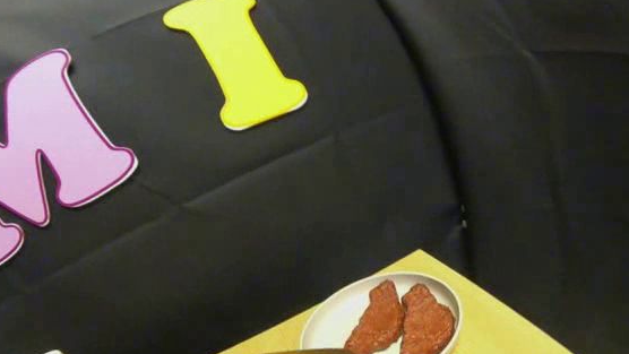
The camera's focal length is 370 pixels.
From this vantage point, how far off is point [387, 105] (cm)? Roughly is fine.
Close to 73 cm.
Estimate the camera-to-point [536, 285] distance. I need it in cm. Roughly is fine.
Somewhere near 71 cm.
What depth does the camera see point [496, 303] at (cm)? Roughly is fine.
The camera is 37 cm from point [496, 303].
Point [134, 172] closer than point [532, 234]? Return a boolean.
true
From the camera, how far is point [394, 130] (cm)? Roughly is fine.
Approximately 74 cm.
